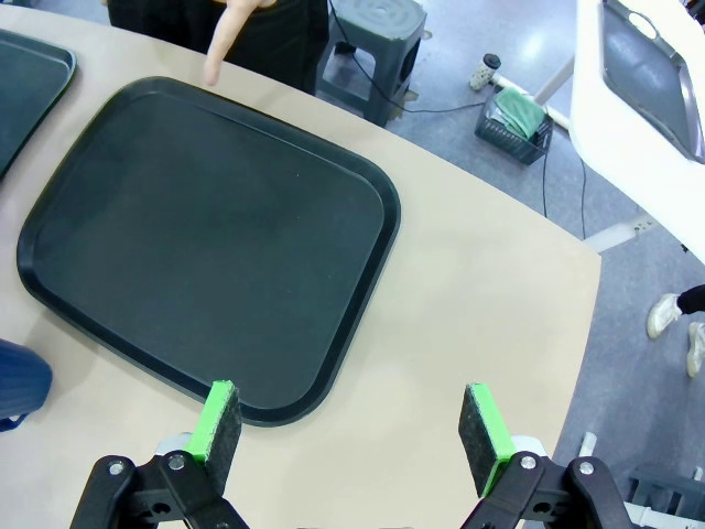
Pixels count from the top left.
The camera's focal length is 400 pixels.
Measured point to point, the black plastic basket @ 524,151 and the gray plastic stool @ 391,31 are 74.7 cm apart.
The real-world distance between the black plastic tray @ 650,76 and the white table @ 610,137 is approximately 24.7 cm.
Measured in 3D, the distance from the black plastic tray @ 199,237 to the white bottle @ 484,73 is 150.1 cm.
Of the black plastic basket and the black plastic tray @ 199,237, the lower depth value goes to the black plastic tray.
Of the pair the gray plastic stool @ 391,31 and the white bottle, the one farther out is the white bottle.
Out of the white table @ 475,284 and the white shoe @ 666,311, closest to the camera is the white table.
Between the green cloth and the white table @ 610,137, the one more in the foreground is the white table.
